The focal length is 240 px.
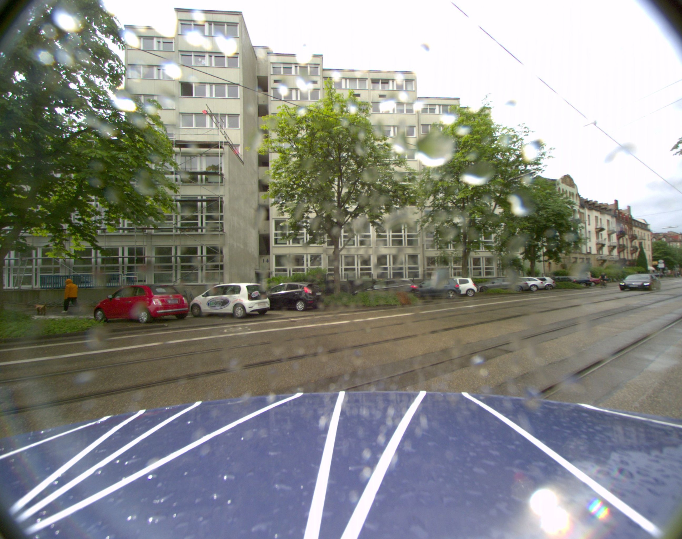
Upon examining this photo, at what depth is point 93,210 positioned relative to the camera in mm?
12730

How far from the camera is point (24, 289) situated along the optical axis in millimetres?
16170

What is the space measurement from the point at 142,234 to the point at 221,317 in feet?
37.0

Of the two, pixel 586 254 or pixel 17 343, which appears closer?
pixel 17 343

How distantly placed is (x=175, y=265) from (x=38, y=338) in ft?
38.0

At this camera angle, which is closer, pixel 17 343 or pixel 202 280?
pixel 17 343

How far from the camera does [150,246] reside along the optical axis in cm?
1733

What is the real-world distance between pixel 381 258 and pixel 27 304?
30343 mm

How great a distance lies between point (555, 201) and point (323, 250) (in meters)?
25.4

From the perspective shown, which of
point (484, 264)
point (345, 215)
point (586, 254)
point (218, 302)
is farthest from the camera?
point (586, 254)

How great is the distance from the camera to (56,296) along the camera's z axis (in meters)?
15.3

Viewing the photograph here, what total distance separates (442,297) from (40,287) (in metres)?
28.2

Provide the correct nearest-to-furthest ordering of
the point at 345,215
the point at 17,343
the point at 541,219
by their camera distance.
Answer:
the point at 17,343
the point at 345,215
the point at 541,219

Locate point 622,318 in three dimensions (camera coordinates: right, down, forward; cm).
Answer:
(997, 165, 853)

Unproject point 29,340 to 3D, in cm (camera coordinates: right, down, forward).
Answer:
(-862, 189, 661)

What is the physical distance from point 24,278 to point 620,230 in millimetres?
105715

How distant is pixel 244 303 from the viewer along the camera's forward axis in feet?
32.2

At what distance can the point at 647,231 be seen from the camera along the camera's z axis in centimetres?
7852

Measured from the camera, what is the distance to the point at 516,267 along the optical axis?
1401 inches

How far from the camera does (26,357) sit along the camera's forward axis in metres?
5.71

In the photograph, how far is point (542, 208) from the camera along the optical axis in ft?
86.0

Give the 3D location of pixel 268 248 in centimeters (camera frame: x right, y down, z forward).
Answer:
(-909, -295, 2945)
